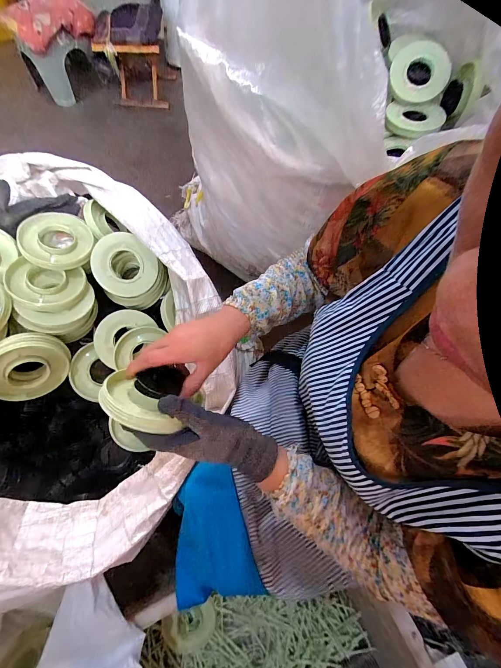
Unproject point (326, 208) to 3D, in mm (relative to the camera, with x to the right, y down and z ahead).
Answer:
(132, -220, 482)

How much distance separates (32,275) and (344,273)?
0.58m

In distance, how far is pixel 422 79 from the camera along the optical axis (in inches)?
25.12

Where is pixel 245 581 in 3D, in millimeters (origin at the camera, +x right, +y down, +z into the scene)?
(-8, 381, 423)

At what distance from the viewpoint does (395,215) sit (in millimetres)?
245

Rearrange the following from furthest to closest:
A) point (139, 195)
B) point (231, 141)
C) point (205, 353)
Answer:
point (139, 195)
point (231, 141)
point (205, 353)

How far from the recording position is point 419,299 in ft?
0.79

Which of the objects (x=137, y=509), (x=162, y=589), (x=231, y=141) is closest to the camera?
(x=137, y=509)

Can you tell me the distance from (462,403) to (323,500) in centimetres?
19.3

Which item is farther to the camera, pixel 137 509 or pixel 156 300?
pixel 156 300

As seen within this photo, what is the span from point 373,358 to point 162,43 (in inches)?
89.08

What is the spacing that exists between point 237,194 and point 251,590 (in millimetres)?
750

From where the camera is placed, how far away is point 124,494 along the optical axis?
1.588ft

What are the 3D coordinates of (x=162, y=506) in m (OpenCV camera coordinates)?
(-0.141, 0.277, 0.443)

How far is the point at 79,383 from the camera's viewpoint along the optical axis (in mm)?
576

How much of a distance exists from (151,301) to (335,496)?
52.2cm

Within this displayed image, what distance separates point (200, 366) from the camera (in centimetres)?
35.4

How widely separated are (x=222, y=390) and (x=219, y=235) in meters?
0.51

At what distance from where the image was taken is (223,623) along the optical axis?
0.71 metres

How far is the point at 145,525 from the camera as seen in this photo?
0.43 m

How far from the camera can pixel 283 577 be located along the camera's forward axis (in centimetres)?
42.1

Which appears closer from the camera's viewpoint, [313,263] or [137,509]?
[313,263]
